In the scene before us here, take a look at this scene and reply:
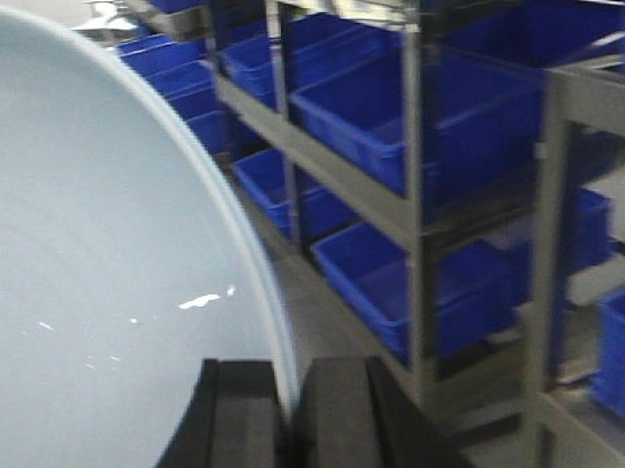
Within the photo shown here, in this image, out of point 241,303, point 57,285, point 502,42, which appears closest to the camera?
point 241,303

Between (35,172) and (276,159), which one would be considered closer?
(35,172)

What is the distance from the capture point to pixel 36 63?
0.150 metres

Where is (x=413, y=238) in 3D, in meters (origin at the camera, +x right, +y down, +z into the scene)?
(0.192, 0.009, 1.283)

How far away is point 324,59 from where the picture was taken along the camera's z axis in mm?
2045

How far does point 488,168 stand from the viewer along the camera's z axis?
1.379 metres

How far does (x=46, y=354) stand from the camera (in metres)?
0.161

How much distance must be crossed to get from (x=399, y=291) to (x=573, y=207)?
2.781ft

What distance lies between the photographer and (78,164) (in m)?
0.159

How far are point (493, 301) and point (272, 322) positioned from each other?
5.023 ft

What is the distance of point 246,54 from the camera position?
7.282ft

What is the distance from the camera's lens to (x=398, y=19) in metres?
1.172

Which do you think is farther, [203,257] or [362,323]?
[362,323]

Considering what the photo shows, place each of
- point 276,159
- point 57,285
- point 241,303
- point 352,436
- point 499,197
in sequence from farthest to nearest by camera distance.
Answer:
1. point 276,159
2. point 499,197
3. point 57,285
4. point 241,303
5. point 352,436

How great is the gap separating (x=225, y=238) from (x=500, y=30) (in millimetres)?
1937

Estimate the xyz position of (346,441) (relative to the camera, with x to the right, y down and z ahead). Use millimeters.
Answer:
(5, 29, 93)

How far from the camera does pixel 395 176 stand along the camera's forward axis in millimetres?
1319

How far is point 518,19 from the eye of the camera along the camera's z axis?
1884 millimetres

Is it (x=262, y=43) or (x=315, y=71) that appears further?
(x=262, y=43)

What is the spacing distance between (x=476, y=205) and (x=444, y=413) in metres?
0.510

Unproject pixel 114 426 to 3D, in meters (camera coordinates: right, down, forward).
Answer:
(-0.047, 0.046, 0.157)

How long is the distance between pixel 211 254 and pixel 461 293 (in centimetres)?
141.4

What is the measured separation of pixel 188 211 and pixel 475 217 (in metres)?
1.244
